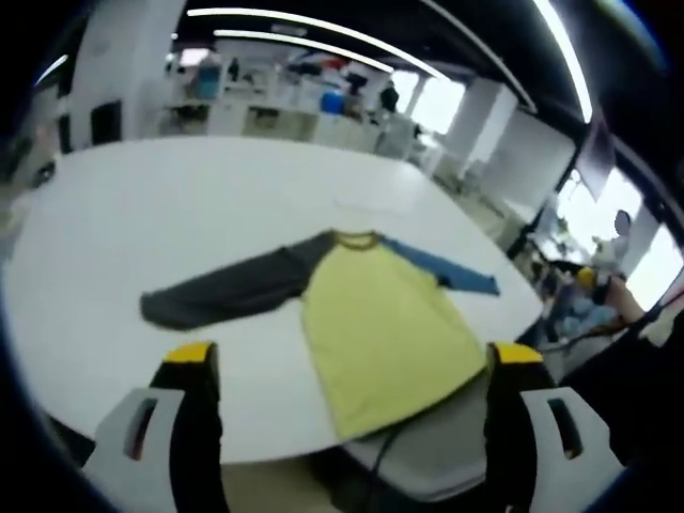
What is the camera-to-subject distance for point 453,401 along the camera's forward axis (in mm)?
325

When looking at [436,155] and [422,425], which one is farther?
[436,155]

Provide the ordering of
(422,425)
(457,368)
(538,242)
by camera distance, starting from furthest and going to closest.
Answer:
(538,242)
(457,368)
(422,425)

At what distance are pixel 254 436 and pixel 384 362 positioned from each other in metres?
0.24

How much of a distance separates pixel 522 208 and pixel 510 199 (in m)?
1.92

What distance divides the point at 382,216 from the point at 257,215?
0.39 metres

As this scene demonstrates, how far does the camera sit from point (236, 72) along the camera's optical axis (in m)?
3.83

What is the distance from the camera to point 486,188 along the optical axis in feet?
13.62

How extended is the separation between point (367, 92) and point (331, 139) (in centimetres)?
419.0

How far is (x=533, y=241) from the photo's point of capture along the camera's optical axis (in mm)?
831

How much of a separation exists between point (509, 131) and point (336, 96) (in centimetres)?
401.0

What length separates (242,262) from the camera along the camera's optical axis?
0.41 m

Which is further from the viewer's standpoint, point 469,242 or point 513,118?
point 513,118

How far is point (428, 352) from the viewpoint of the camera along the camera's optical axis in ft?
1.31

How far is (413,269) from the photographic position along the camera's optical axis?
0.56m

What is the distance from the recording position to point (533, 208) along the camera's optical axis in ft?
11.11

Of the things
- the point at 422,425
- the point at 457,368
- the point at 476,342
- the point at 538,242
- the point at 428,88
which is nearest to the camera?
the point at 422,425

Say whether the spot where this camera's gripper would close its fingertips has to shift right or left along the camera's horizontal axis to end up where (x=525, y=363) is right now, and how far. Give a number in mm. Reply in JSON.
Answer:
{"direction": "right", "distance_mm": 78}

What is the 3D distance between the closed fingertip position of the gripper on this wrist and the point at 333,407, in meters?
0.23

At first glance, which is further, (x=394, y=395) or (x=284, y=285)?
(x=284, y=285)

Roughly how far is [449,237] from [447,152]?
328.2 centimetres

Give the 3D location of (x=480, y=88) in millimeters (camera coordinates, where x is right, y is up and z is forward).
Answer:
(2601, 3281, 3118)

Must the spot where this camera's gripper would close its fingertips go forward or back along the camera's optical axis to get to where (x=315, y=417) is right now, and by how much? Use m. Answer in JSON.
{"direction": "forward", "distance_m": 0.132}

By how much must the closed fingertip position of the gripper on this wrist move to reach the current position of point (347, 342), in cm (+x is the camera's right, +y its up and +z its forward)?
(-0.2, -10.5, 24.3)

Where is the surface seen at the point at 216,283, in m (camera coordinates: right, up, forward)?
(-0.242, -0.058, 0.356)

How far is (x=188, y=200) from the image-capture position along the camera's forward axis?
48.6 centimetres

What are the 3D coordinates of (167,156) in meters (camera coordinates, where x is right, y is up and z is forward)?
(-0.711, 0.368, 0.607)
